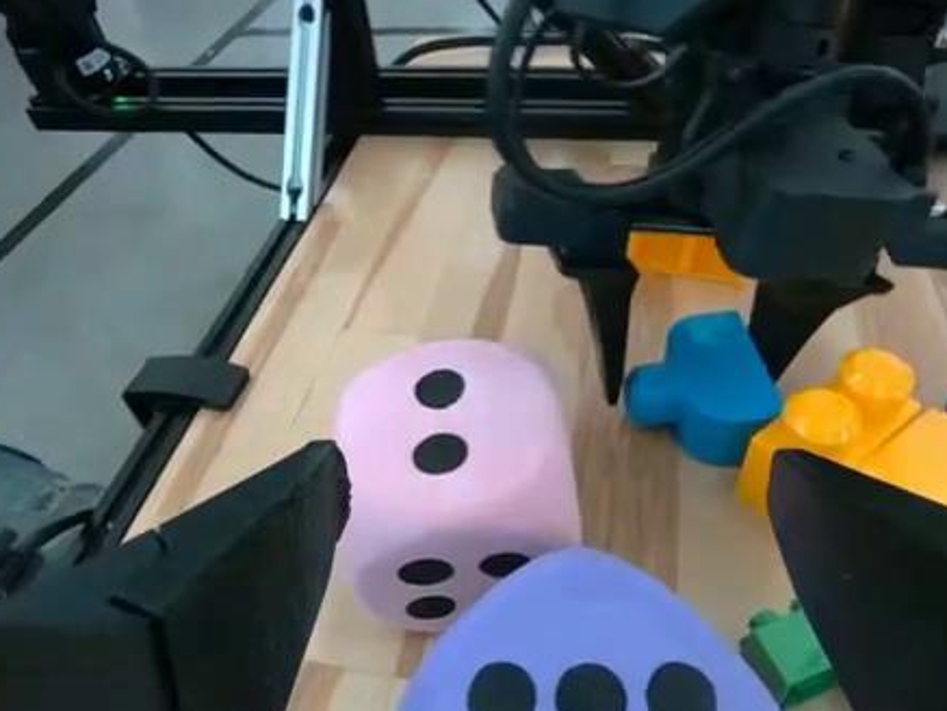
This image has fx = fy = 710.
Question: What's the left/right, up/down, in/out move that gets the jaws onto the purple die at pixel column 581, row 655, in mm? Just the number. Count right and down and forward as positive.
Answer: +12, +77, +43

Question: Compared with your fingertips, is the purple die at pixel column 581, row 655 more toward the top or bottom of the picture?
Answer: bottom

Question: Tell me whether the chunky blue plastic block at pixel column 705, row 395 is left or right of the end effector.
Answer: right

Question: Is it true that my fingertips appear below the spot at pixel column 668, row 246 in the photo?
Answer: yes

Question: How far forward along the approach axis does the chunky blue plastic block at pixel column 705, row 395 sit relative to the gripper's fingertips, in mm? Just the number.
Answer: 169

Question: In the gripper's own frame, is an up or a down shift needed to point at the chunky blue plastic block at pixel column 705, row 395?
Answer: down

